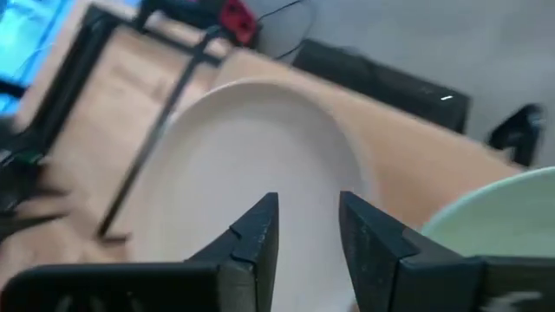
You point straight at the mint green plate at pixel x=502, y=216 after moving 10 centimeters to the right and 2 centimeters down.
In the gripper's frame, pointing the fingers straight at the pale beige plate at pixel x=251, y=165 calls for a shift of 3 centimeters to the left and 3 centimeters down.
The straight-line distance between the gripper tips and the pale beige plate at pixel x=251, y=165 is 11 centimeters.
